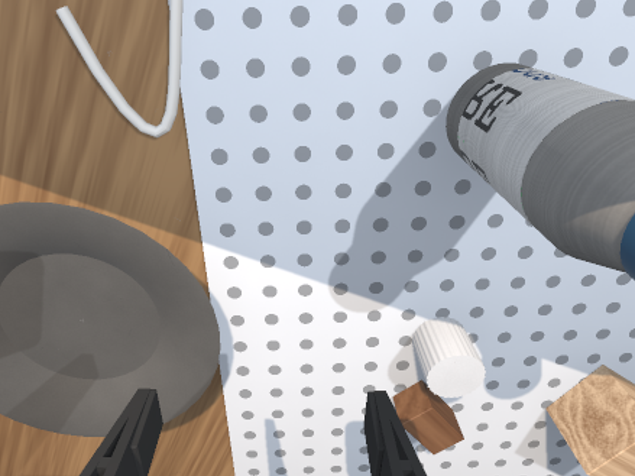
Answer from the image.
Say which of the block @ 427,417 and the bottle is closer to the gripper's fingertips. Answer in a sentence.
The bottle, it's closer.

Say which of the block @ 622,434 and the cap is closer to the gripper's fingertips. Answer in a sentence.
The cap, it's closer.

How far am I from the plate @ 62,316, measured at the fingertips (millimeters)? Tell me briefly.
Looks like 152 millimeters.

